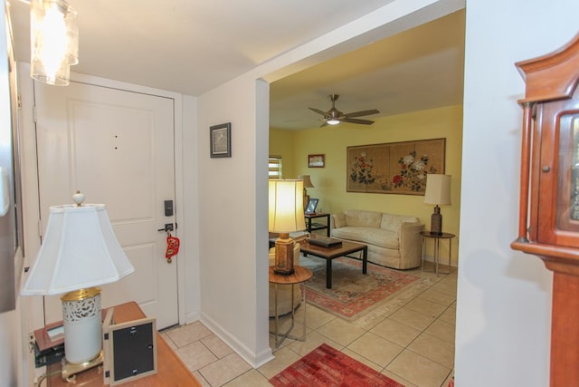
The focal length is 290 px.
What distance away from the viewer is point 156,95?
8.27 feet

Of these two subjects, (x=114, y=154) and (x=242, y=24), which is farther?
(x=114, y=154)

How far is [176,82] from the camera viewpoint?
7.75 ft

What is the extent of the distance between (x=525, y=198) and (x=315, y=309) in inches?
105

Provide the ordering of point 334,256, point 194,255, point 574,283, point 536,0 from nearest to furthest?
1. point 574,283
2. point 536,0
3. point 194,255
4. point 334,256

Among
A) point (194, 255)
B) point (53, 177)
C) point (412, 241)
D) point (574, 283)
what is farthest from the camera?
point (412, 241)

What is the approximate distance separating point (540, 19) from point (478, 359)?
3.76ft

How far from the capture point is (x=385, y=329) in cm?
265

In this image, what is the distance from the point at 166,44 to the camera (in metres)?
1.70

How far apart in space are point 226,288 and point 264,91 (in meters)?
1.64

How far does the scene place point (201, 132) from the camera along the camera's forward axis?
2703 millimetres

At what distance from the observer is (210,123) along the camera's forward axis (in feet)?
8.41

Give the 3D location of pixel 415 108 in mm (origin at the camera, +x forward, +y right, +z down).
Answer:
(4332, 1911, -1288)

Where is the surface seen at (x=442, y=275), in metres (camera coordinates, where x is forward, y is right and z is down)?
(4.01, 2.15, 1.15)

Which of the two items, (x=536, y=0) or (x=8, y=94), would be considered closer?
(x=8, y=94)

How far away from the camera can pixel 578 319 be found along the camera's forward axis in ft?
2.10

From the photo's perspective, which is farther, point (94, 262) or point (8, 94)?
point (94, 262)

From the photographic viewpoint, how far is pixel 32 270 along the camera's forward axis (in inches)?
35.3

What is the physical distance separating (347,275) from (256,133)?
8.82ft

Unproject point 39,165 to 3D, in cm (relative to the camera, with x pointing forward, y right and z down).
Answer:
(203, -177, -20)

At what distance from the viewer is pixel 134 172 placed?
2434 mm

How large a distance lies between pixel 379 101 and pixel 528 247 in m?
3.57

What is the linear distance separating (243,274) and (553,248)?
1.93 m
